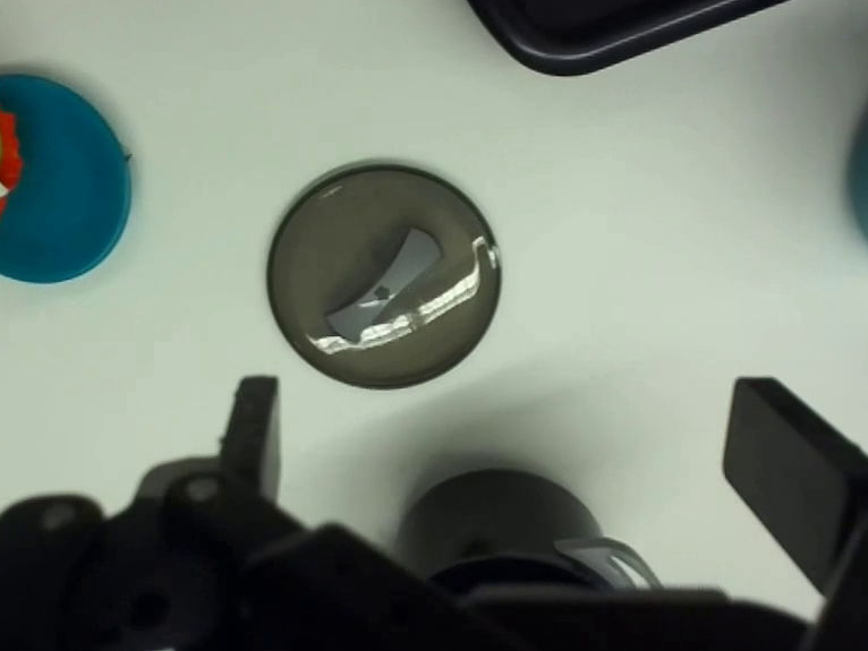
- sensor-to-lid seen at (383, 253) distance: 402 mm
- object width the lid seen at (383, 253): 113 mm
